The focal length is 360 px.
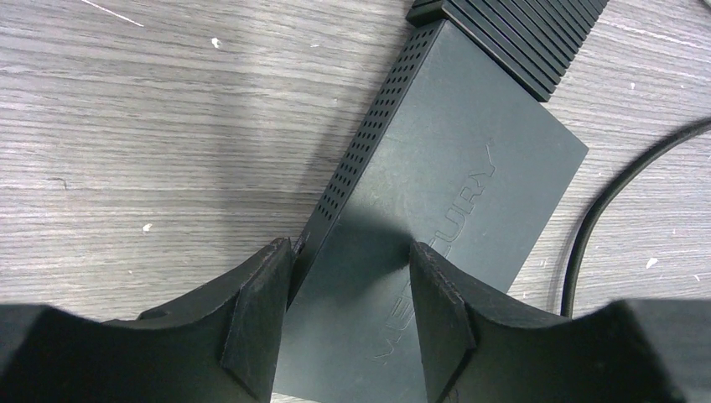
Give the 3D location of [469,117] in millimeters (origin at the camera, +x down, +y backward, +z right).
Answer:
(-34, -144, 46)

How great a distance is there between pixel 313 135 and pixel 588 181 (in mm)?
168

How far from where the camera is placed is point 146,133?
128 mm

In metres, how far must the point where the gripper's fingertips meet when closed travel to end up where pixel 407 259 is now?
0.024

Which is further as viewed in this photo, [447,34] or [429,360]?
[447,34]

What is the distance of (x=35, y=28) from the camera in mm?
111

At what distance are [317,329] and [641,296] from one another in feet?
0.839

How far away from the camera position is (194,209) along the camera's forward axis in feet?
0.459

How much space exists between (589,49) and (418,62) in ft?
0.386

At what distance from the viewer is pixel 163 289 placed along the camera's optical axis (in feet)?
0.469

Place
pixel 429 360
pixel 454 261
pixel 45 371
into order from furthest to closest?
pixel 454 261 → pixel 429 360 → pixel 45 371

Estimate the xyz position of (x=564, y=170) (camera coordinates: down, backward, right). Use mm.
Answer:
(-16, -170, 99)

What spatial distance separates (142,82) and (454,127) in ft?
0.377

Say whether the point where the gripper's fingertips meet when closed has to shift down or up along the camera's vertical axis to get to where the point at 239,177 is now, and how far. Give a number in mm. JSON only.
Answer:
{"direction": "up", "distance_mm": 28}

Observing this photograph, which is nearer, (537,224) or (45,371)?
(45,371)

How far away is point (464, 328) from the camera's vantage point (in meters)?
0.074

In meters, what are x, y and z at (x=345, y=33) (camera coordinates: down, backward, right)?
(-0.068, -0.144, -0.004)

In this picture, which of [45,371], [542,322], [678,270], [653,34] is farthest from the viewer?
[678,270]

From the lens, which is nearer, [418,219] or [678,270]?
[418,219]

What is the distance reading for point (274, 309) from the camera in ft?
0.385

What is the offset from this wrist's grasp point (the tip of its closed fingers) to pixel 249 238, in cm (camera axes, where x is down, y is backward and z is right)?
(-0.3, -0.1, -4.1)

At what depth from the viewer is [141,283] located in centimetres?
13.9

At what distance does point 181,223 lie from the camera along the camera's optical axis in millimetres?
140

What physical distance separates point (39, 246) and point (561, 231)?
250mm

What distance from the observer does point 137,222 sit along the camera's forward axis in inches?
5.28

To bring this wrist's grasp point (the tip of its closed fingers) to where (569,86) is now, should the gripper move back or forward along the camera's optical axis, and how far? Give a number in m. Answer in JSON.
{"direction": "forward", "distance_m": 0.041}

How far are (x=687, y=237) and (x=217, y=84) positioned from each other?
33.0 centimetres
